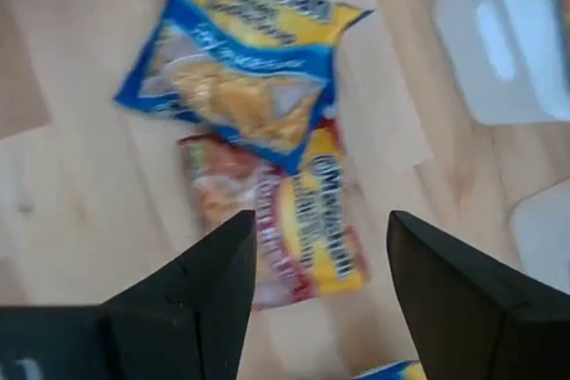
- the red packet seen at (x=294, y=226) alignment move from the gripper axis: left 0.6cm, then down 7.5cm
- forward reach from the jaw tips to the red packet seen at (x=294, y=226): 13.1cm
